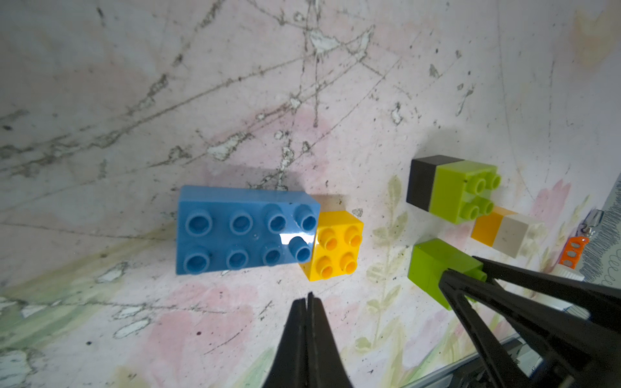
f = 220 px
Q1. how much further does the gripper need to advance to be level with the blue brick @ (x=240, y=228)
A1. Along where the gripper points, the separation between its tips and the blue brick @ (x=240, y=228) is 1.4cm.

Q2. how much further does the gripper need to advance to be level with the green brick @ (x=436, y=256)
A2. Along where the gripper points, the separation between its tips and the green brick @ (x=436, y=256) is 6.8cm.

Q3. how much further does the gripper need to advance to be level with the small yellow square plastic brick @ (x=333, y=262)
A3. Along where the gripper points, the separation between its tips and the small yellow square plastic brick @ (x=333, y=262) is 3.0cm.

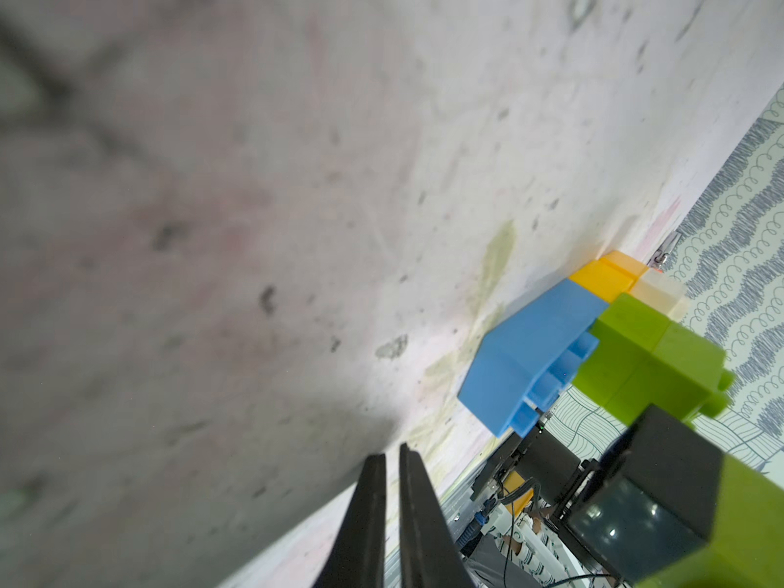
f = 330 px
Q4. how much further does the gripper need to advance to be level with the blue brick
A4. Along where the gripper points, the separation between its tips and the blue brick is 2.2cm.

